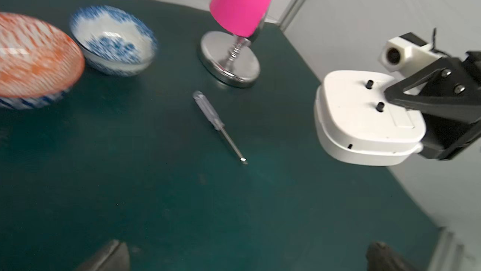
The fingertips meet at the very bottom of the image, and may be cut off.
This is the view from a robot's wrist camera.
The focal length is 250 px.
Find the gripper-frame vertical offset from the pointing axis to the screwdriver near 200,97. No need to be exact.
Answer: down by 0.08 metres
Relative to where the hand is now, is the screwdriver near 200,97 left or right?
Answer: left
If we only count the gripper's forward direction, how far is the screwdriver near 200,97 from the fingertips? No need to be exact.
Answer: 0.34 metres
